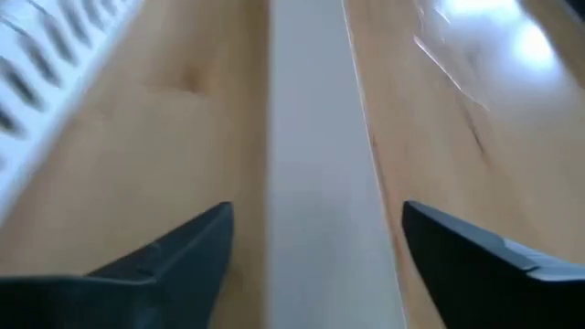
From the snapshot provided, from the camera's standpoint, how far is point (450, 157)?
6.46 inches

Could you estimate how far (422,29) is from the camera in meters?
0.226

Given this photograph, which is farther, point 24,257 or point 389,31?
point 389,31

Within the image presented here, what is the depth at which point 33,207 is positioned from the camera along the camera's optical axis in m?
0.115

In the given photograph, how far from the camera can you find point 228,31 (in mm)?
187

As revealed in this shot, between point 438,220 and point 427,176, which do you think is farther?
point 427,176

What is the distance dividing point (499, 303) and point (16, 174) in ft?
0.546

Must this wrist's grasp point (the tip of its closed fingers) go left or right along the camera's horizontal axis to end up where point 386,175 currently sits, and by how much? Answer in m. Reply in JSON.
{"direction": "right", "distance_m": 0.036}

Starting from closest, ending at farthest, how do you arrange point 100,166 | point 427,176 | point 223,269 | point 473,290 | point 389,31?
point 473,290, point 223,269, point 100,166, point 427,176, point 389,31

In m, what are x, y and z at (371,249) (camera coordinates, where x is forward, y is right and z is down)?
(0.127, 0.033, 0.036)

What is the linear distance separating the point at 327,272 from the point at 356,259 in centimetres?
1.4

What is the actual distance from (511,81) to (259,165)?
196 millimetres

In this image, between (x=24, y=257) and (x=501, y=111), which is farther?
(x=501, y=111)

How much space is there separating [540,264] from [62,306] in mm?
85

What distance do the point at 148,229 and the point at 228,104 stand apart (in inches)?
2.91

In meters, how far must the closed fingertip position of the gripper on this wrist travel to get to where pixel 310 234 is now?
0.020

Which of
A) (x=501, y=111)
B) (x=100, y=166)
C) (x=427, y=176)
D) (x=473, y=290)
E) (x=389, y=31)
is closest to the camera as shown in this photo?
(x=473, y=290)

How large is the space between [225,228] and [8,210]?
90 millimetres

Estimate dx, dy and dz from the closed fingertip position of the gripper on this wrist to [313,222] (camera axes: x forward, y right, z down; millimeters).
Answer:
(19, -2, 6)

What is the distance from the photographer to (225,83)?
0.164m

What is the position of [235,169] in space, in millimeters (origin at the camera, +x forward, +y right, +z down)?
(138, -27, 2)

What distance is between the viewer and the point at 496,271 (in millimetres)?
64

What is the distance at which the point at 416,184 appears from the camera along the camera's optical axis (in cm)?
15.1

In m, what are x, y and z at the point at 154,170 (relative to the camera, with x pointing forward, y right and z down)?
(0.131, -0.062, 0.002)

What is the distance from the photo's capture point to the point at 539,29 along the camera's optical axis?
10.17 inches

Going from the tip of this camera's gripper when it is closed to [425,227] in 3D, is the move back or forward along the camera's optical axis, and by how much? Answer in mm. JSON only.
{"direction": "back", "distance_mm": 19}

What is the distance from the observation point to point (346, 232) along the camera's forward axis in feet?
0.424
